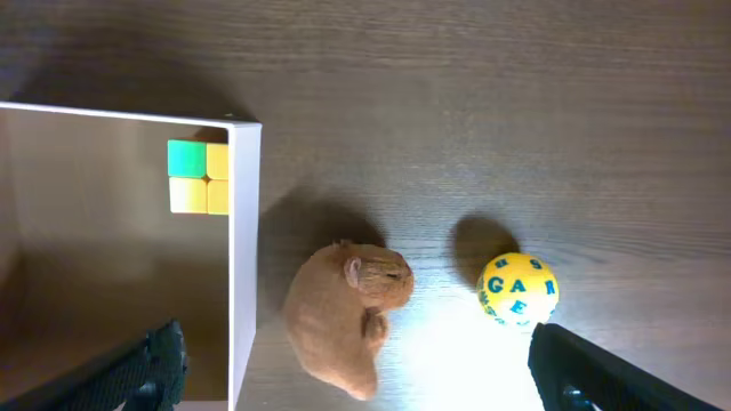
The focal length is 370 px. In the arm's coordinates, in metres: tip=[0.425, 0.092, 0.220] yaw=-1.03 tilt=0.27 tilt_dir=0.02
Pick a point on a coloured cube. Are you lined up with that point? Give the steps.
Coloured cube: pixel (186, 152)
Where the gripper would land: (326, 194)
Error right in the picture ~ -0.095 m
Error up in the picture ~ 0.040 m
Picture right, in the arm's axes = (cos(yaw), sin(yaw)) = (cos(-1.03), sin(-1.03)) = (0.515, -0.857)
Picture up, in the arm's axes = (-sin(yaw), cos(yaw)) = (0.857, 0.515)
Move = error right * picture right + error up * picture up = -0.095 * (0.515, -0.857) + 0.040 * (0.857, 0.515) = (-0.015, 0.102) m
Target = tip + move = (0.425, 0.092) + (-0.015, 0.102) = (0.410, 0.194) m
Distance to move = sqrt((-0.015)**2 + 0.102**2) = 0.103 m
Lined up (within 0.02 m)? 0.103 >= 0.02, so no
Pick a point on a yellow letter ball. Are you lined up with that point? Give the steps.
Yellow letter ball: pixel (516, 283)
Where the gripper would land: (326, 194)
Error right in the picture ~ 0.147 m
Error up in the picture ~ -0.065 m
Picture right, in the arm's axes = (cos(yaw), sin(yaw)) = (cos(-1.03), sin(-1.03)) = (0.515, -0.857)
Picture up, in the arm's axes = (-sin(yaw), cos(yaw)) = (0.857, 0.515)
Move = error right * picture right + error up * picture up = 0.147 * (0.515, -0.857) + (-0.065) * (0.857, 0.515) = (0.020, -0.159) m
Target = tip + move = (0.425, 0.092) + (0.020, -0.159) = (0.445, -0.067) m
Distance to move = sqrt(0.020**2 + (-0.159)**2) = 0.160 m
Lined up (within 0.02 m)? 0.160 >= 0.02, so no
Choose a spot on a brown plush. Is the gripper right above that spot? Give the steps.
Brown plush: pixel (354, 280)
Where the gripper would land: (326, 194)
Error right in the picture ~ 0.016 m
Error up in the picture ~ -0.051 m
Picture right, in the arm's axes = (cos(yaw), sin(yaw)) = (cos(-1.03), sin(-1.03)) = (0.515, -0.857)
Picture up, in the arm's axes = (-sin(yaw), cos(yaw)) = (0.857, 0.515)
Move = error right * picture right + error up * picture up = 0.016 * (0.515, -0.857) + (-0.051) * (0.857, 0.515) = (-0.035, -0.040) m
Target = tip + move = (0.425, 0.092) + (-0.035, -0.040) = (0.390, 0.052) m
Distance to move = sqrt((-0.035)**2 + (-0.040)**2) = 0.053 m
Lined up (within 0.02 m)? 0.053 >= 0.02, so no
